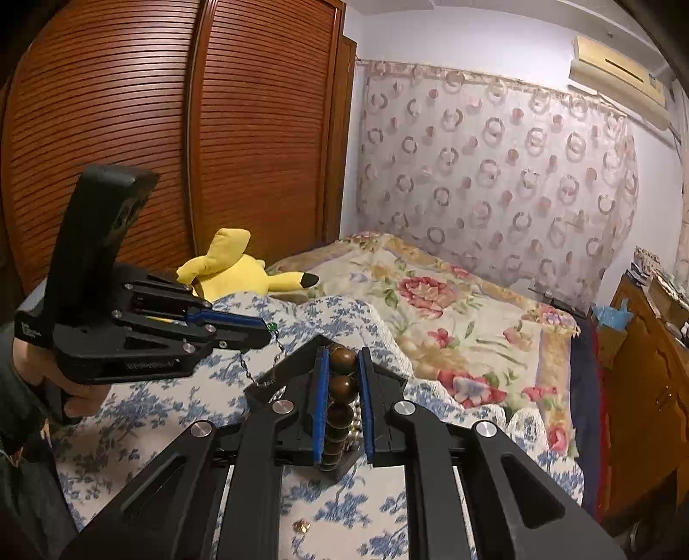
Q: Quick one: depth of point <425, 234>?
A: 203.9 centimetres.
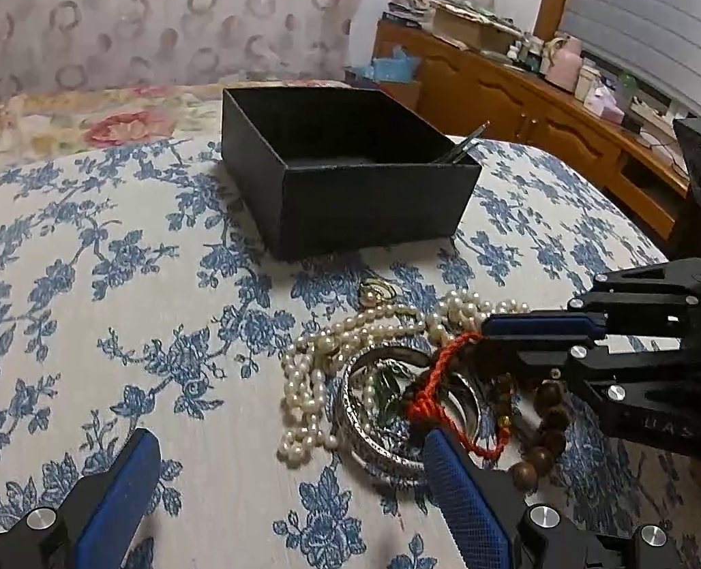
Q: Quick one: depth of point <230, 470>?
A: 13.5 centimetres.
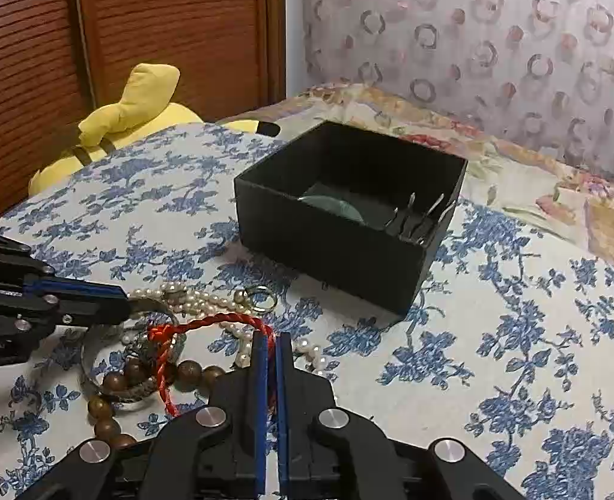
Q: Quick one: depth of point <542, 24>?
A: 133.0 centimetres.
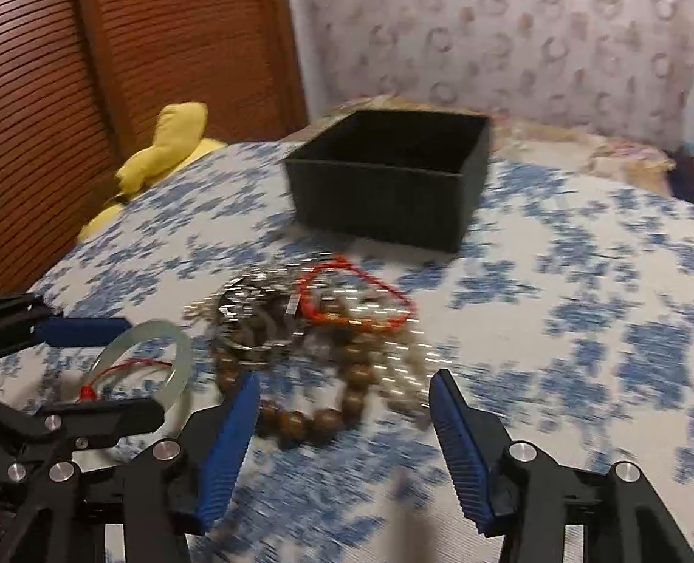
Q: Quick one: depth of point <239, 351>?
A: 19.1 centimetres.
